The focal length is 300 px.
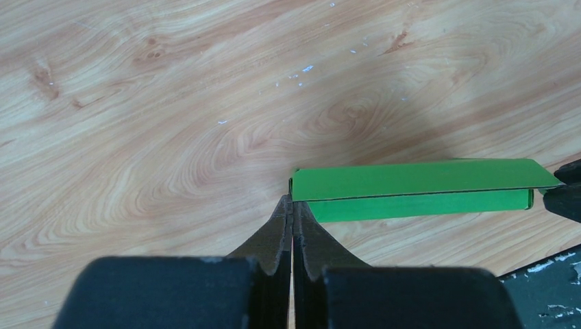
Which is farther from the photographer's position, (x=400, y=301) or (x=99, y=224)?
(x=99, y=224)

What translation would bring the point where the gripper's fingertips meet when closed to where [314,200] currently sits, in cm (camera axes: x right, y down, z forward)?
(1.0, -0.3, -1.6)

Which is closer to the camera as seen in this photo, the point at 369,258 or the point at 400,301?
the point at 400,301

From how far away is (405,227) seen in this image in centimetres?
23.4

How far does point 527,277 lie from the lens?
233 mm

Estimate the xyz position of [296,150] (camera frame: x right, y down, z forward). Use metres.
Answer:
(0.000, -0.013, 0.234)

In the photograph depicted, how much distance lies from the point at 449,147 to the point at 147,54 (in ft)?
0.818

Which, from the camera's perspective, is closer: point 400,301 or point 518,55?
point 400,301

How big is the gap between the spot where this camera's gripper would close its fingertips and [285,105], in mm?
106

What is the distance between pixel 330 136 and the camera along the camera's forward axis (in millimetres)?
233

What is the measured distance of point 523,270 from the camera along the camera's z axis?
234 millimetres

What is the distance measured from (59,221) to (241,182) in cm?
15.1

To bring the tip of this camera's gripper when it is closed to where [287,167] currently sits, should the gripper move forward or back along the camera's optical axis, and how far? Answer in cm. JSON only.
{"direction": "forward", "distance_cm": 8.5}

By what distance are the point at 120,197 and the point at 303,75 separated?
0.175 m

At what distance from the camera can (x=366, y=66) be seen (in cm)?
23.2

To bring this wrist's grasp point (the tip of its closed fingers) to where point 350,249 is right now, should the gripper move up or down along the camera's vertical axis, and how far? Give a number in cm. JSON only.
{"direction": "down", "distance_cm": 4.7}

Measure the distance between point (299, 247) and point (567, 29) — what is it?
28.8 cm

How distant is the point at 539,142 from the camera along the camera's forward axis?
23.1 centimetres

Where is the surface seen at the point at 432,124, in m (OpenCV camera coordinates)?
(0.108, -0.034, 0.232)

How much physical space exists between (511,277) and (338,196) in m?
0.197

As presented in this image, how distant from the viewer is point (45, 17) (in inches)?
9.17

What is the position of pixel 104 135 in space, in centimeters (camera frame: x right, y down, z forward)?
(-15.3, -2.6, 23.5)

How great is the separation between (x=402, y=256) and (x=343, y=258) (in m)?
0.180

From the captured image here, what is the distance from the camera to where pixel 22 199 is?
23.6 centimetres

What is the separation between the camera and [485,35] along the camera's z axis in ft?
0.755
